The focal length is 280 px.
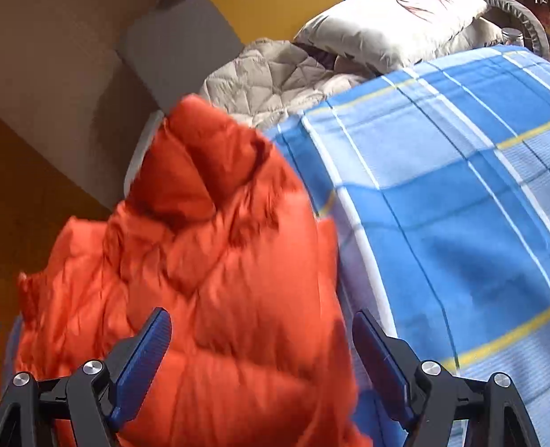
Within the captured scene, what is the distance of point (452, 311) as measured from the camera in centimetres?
14.3

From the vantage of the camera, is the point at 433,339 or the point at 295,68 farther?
the point at 295,68

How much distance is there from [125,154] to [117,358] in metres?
1.499

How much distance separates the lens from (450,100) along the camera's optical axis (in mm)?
231

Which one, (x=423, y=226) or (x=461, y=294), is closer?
(x=461, y=294)

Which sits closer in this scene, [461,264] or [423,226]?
[461,264]

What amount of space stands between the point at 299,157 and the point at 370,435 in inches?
10.15

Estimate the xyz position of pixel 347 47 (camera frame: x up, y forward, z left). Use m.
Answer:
(0.373, 0.476, -0.154)

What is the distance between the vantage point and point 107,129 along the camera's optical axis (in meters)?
1.165

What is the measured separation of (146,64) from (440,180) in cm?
92.9

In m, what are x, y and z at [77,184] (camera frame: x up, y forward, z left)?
(0.266, 1.370, 1.221)

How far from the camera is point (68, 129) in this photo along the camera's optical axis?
1.106m

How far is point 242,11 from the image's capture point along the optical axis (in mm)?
659

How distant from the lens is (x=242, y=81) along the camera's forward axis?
64.3 cm

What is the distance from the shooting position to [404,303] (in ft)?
0.510

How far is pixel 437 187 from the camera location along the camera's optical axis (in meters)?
0.192

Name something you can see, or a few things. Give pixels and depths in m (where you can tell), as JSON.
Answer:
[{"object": "grey quilted blanket", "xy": [280, 76], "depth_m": 0.648}, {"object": "white pillow", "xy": [391, 22], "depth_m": 0.406}, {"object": "sheet", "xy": [485, 220], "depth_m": 0.159}, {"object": "jacket", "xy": [209, 312]}]

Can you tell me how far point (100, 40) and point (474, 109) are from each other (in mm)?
1345
